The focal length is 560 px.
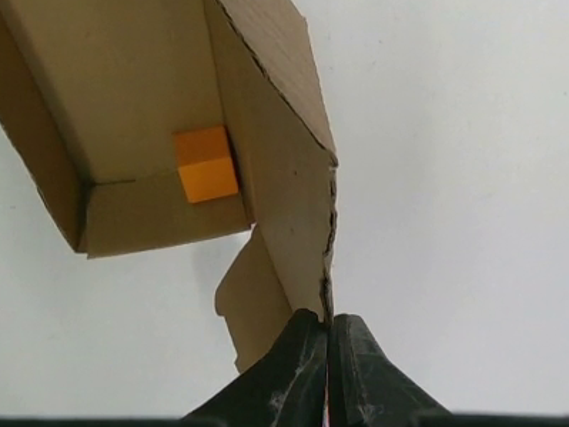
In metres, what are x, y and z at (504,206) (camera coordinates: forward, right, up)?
(0.439, 0.175, 0.005)

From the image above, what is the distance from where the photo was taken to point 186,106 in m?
0.316

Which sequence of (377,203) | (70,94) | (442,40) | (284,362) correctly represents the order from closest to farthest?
1. (284,362)
2. (70,94)
3. (442,40)
4. (377,203)

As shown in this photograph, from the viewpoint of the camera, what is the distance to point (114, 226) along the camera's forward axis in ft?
1.068

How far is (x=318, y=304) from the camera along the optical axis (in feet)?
0.442

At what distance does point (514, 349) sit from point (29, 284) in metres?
0.427

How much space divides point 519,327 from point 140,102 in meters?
0.400

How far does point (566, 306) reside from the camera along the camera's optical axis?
522 mm

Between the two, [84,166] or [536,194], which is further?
[536,194]

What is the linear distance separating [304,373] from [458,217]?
0.363 meters

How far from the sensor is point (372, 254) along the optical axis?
0.426 meters

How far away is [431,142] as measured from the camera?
1.288 ft

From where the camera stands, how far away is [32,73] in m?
0.296

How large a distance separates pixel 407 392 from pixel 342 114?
0.294 m

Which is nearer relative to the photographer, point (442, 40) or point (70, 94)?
point (70, 94)

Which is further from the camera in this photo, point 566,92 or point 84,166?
point 566,92

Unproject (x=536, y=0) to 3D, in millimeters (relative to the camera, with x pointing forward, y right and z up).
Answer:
(362, 164, 138)

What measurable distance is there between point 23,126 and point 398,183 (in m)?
0.238

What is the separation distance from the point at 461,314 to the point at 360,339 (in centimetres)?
40.5

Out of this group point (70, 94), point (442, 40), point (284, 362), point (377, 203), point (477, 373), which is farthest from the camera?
point (477, 373)

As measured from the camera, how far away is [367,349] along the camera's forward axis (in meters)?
0.106

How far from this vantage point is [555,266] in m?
0.490

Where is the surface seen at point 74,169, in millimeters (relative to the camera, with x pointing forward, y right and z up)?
(332, -116, 24)
